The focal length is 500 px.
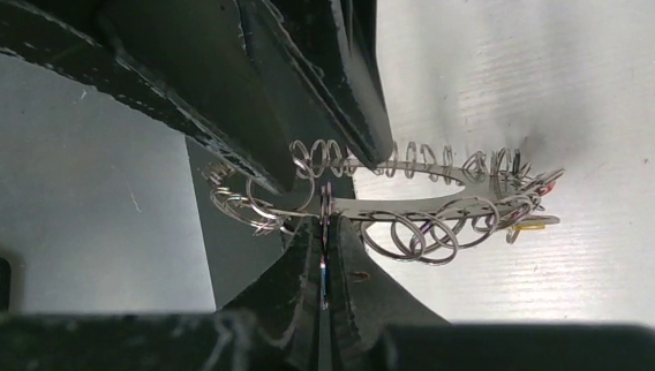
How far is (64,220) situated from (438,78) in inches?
13.56

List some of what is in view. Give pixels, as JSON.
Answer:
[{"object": "keyring", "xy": [442, 204]}]

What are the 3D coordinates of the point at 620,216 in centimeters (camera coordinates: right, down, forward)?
(16.7, 1.7, 28.1)

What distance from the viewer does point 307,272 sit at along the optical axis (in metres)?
0.099

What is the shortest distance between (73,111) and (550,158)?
0.375 metres

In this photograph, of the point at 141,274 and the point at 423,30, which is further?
the point at 141,274

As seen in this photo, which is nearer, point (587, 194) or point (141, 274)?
point (587, 194)

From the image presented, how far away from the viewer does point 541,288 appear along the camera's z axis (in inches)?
11.88

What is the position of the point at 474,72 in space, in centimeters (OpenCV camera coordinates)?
(9.0, -6.9, 30.0)

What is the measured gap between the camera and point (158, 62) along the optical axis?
0.101 meters

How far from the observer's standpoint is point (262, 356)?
0.039 metres

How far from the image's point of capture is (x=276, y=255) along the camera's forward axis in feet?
1.197

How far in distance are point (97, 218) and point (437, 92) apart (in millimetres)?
303

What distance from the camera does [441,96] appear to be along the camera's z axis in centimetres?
30.9

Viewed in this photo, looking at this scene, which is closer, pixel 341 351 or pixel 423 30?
pixel 341 351

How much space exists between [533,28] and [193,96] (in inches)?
9.45

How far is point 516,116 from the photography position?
295mm

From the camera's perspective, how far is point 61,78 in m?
0.420
